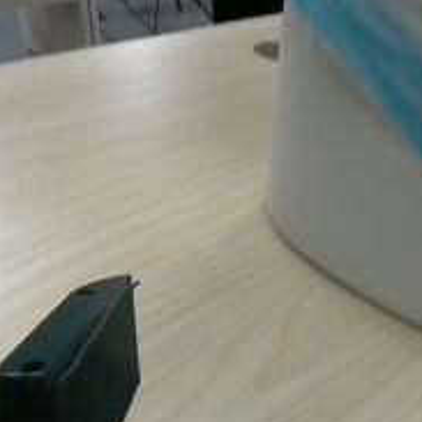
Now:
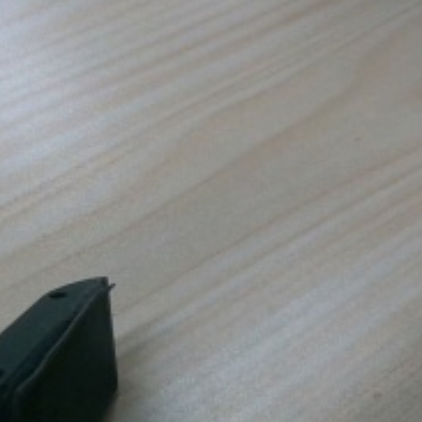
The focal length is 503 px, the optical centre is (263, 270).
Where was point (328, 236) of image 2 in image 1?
out of view
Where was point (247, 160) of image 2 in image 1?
out of view
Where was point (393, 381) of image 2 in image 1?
out of view
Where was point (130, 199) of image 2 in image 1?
out of view
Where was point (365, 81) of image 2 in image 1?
[216, 377]
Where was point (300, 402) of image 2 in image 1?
out of view
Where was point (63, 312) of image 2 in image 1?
on the gripper
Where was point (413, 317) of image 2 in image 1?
out of view
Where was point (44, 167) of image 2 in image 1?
out of view
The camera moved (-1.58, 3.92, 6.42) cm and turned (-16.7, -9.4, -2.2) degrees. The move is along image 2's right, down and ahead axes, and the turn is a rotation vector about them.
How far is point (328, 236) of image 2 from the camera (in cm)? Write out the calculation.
Same point in image 1: out of view, so can't triangulate
Estimated depth ≈ 12.4 cm
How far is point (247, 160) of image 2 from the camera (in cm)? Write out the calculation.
Same point in image 1: out of view, so can't triangulate
Estimated depth ≈ 13.6 cm
